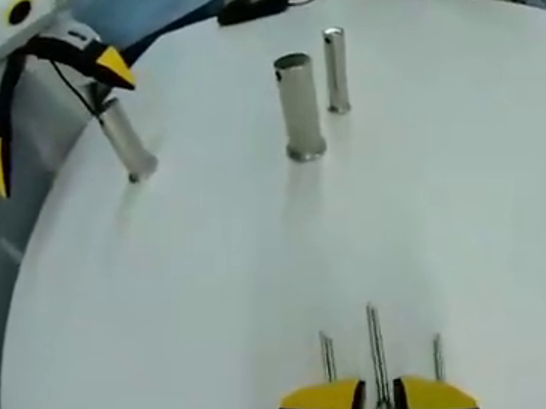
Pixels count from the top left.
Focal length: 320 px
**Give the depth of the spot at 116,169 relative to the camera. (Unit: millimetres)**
around 257 millimetres

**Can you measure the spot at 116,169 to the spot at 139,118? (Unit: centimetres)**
around 7.5 centimetres

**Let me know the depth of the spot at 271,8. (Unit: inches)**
around 16.8 inches

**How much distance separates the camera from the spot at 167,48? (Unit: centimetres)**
around 44.5 centimetres

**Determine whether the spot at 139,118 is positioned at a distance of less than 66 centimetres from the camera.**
yep

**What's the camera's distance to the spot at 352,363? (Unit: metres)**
around 0.117 metres

